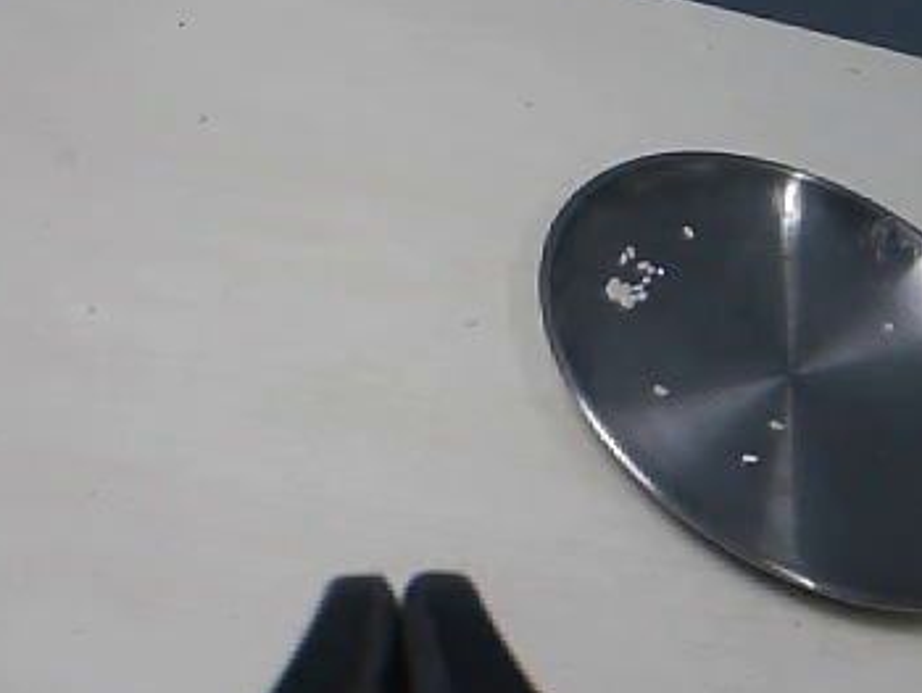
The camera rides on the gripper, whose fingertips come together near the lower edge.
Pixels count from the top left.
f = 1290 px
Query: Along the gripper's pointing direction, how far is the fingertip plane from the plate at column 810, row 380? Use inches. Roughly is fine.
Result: approximately 13 in
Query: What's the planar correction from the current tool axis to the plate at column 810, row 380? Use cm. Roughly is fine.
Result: right by 15 cm, down by 11 cm
